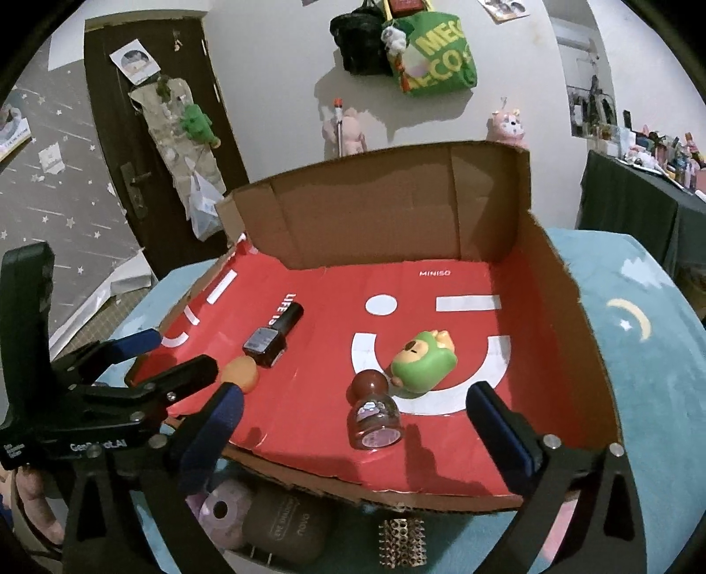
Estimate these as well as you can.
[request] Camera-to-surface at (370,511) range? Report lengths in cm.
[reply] Seen from the camera, the surface at (370,511) lies at a depth of 13.0 cm.
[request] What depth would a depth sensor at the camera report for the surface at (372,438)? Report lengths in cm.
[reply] Looking through the camera, the surface at (372,438) is about 14.9 cm away.
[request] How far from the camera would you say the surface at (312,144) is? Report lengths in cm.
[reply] In camera coordinates, the surface at (312,144) has a depth of 119.1 cm.
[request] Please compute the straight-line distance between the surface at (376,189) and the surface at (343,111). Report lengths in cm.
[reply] In the real scene, the surface at (376,189) and the surface at (343,111) are separated by 105.2 cm, point to point.
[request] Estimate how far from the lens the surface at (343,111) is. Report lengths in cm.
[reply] Along the camera's viewing axis, the surface at (343,111) is 99.9 cm out.
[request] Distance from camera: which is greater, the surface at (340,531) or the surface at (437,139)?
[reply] Of the pair the surface at (340,531) and the surface at (437,139), the one farther out is the surface at (437,139).
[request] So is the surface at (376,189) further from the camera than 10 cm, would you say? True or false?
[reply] True
